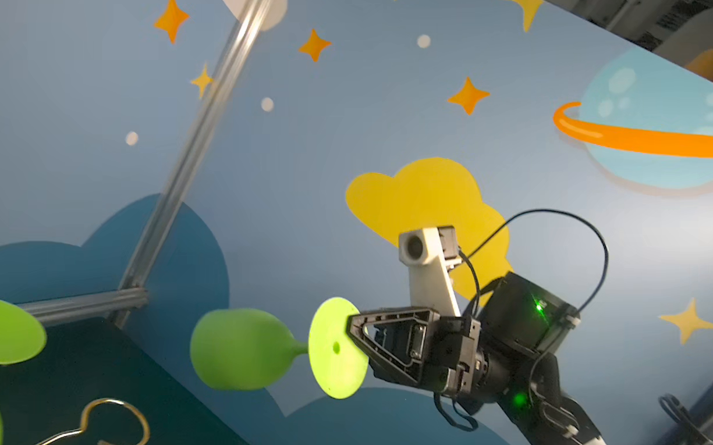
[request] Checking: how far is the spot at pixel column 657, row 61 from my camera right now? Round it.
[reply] 75 centimeters
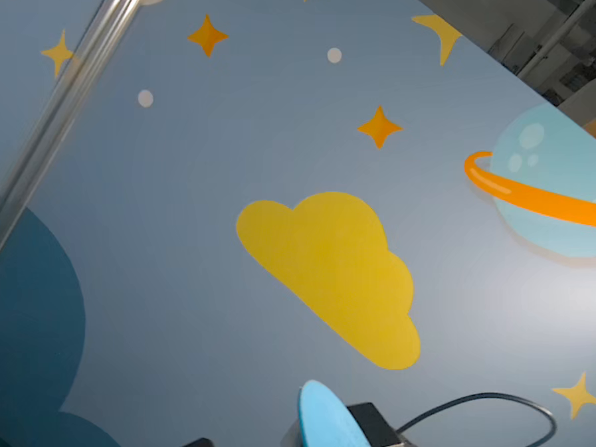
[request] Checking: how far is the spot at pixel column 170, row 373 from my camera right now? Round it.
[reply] 72 centimeters
